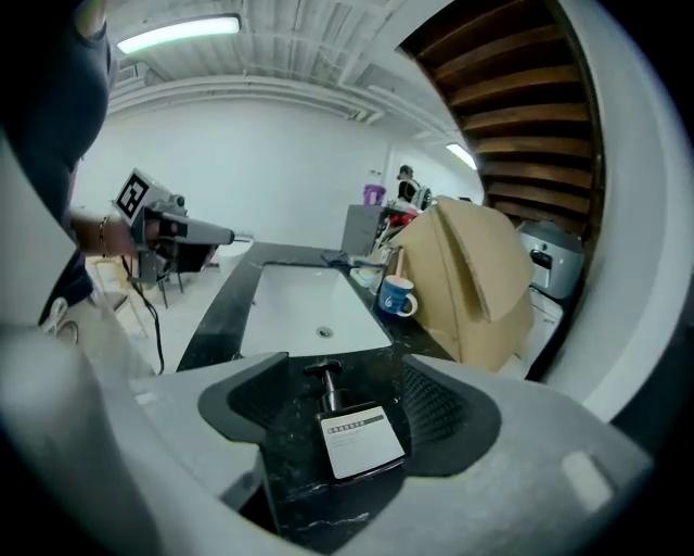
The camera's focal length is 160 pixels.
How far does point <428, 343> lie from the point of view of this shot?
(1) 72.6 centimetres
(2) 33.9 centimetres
2
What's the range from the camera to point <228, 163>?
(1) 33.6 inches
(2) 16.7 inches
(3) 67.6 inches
3
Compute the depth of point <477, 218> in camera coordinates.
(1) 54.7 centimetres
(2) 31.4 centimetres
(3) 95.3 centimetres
2
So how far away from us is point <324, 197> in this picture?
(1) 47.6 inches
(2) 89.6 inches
2
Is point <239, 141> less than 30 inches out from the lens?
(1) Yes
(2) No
2
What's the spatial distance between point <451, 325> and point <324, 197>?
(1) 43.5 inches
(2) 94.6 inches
2
